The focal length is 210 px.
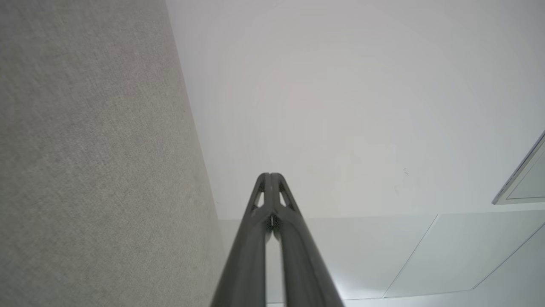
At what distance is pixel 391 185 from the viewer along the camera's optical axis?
0.668 meters

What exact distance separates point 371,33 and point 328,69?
0.114 meters

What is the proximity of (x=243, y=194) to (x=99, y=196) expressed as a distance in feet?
2.024

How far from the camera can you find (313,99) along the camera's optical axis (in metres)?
0.550

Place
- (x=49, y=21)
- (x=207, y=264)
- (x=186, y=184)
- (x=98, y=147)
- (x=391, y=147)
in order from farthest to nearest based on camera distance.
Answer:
(x=391, y=147), (x=207, y=264), (x=186, y=184), (x=98, y=147), (x=49, y=21)

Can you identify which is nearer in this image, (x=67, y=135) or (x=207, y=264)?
(x=67, y=135)

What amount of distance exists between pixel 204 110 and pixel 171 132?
0.313m

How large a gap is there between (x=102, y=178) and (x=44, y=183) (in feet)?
0.150

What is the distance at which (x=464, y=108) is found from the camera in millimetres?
507

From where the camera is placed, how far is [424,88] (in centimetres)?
48.8

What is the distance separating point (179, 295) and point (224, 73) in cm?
46.8

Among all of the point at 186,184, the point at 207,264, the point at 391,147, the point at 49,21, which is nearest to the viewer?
the point at 49,21

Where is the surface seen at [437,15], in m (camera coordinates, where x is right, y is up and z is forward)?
(0.334, 0.262, 0.405)

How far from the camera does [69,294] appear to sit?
14.0cm

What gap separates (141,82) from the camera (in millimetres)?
228

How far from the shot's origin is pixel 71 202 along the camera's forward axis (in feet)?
0.472

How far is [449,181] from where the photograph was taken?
64.0 centimetres

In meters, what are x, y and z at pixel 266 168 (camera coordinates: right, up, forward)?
(-0.016, -0.074, 0.683)

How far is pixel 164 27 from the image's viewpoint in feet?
0.940

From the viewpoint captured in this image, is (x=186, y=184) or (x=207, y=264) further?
(x=207, y=264)

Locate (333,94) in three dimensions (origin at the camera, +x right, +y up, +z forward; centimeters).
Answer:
(15.7, 13.1, 53.4)

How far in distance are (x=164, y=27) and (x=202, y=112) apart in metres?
0.319

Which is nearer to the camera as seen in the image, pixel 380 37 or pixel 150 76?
pixel 150 76
